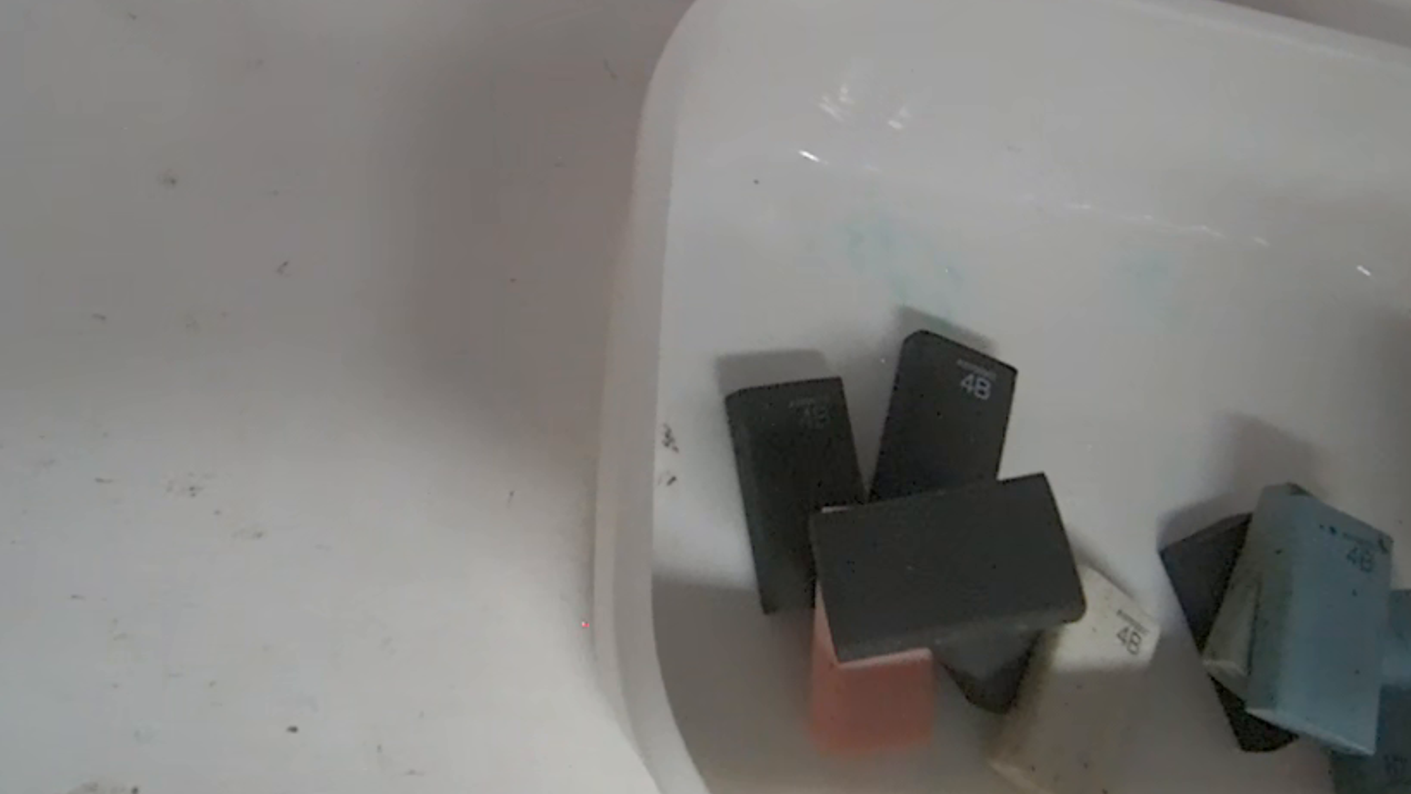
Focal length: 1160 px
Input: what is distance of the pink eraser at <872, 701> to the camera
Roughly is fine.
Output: Roughly 23 cm
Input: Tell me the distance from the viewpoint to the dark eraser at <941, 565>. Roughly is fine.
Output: Roughly 21 cm
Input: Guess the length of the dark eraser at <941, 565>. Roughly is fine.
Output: Roughly 5 cm
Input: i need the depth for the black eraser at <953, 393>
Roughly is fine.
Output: Roughly 25 cm
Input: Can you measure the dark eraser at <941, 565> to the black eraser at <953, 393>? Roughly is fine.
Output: Roughly 5 cm
